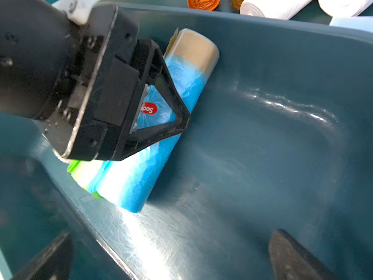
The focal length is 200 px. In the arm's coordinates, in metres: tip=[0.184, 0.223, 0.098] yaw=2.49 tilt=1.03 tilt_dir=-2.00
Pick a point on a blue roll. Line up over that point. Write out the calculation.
Blue roll: at (140, 173)
Where the gripper would land: (205, 253)
Offset right in the picture ≈ -0.041 m
Offset up in the picture ≈ 0.054 m
Picture right, in the arm's axes = (cos(yaw), sin(yaw)) = (cos(2.49), sin(2.49)) = (-0.795, 0.606)
Picture up, in the arm's axes = (-sin(yaw), cos(yaw)) = (-0.606, -0.795)
Move = offset right × picture right + offset up × picture up = -0.041 × (-0.795, 0.606) + 0.054 × (-0.606, -0.795) = (0.000, -0.068) m
Target = tip + move = (0.184, 0.223) + (0.000, -0.068) = (0.184, 0.155) m
Distance to move = √(0.000² + (-0.068)²) = 0.068 m
Lined up before the move (within 0.02 m)? 0.068 ≥ 0.02, so no
